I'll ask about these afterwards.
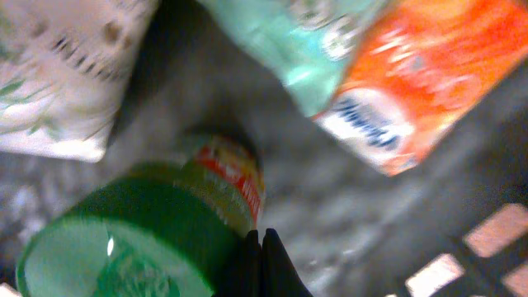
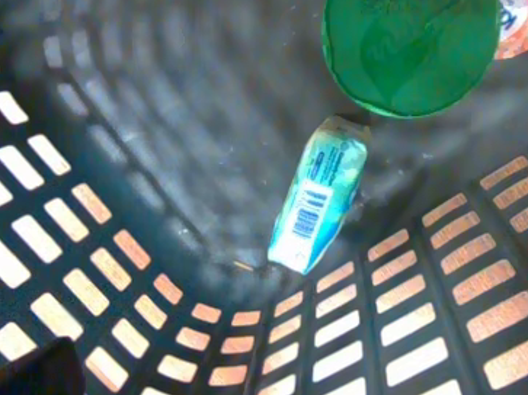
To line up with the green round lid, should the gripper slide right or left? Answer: right
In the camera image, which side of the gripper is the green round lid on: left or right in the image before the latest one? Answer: left
